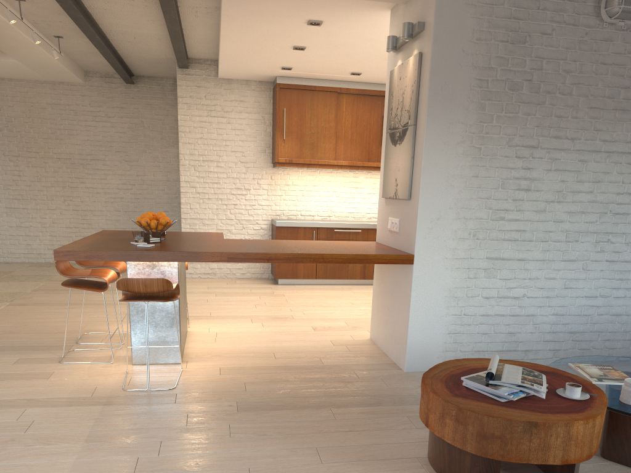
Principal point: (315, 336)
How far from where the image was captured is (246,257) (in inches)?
148

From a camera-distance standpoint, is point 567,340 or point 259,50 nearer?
point 567,340

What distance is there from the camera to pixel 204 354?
448cm

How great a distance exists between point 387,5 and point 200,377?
3.31m

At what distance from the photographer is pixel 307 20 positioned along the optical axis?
15.7 feet

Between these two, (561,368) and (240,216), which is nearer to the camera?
(561,368)

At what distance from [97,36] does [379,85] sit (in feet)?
12.0

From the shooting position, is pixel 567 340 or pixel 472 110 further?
pixel 567 340

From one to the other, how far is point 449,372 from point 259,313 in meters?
3.45

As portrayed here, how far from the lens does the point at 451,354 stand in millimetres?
4259

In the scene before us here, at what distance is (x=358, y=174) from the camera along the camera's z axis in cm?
817

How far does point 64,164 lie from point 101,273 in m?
5.67

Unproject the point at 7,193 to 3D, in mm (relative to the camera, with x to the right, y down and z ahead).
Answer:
(-5029, -2331, 8760)

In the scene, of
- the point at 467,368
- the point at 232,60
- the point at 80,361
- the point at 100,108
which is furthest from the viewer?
the point at 100,108

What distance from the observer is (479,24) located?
3631 mm

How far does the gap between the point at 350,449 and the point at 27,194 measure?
823 cm

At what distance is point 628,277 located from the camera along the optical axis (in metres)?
4.36

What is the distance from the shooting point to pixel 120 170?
29.4 feet

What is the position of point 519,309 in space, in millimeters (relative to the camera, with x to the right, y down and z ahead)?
(1614, -215, 4258)

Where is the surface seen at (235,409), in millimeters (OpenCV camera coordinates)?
(-509, 460, 3400)

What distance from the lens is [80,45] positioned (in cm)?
691

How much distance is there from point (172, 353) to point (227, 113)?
15.6ft

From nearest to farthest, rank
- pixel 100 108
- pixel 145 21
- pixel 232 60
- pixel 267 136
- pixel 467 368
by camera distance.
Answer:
1. pixel 467 368
2. pixel 145 21
3. pixel 232 60
4. pixel 267 136
5. pixel 100 108
